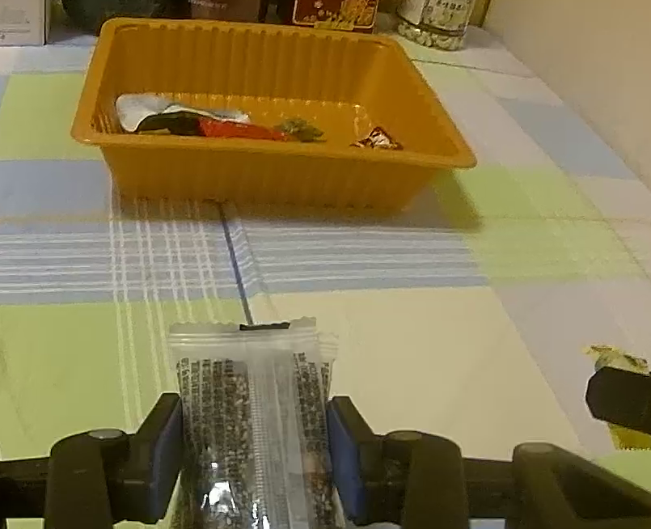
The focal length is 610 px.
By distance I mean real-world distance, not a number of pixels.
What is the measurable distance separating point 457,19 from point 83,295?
591 millimetres

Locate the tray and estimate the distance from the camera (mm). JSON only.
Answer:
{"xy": [275, 171], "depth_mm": 398}

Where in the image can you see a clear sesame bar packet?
[255,438]

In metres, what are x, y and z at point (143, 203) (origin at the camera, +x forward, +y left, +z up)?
(0.406, 0.126, 0.043)

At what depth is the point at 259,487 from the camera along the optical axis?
136 millimetres

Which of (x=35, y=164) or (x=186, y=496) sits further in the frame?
(x=35, y=164)

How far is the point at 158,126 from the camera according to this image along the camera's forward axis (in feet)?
1.349

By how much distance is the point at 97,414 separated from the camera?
0.914 ft

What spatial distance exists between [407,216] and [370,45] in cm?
18.7

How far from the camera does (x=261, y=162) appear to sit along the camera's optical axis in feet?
1.270

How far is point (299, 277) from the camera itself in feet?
1.263

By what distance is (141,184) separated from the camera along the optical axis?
0.394 metres

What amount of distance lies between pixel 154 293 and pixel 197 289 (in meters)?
0.027

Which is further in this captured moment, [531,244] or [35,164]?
[531,244]

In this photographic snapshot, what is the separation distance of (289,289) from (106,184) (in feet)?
0.510

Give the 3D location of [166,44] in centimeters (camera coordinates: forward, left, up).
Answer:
(49.7, 13.7, 19.5)

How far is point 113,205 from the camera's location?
1.300ft

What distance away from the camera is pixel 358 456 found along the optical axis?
0.352ft

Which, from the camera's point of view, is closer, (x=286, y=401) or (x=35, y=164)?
(x=286, y=401)
